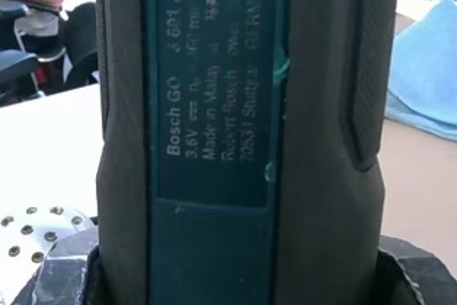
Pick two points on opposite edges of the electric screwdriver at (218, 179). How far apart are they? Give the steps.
Actual size ≈ 3.3 cm
Opposite edges: (98, 179), (380, 179)
Size in the image = 380 − 98 = 282 px
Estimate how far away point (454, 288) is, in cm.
6.9
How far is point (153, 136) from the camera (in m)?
0.063
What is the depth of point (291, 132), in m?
0.060
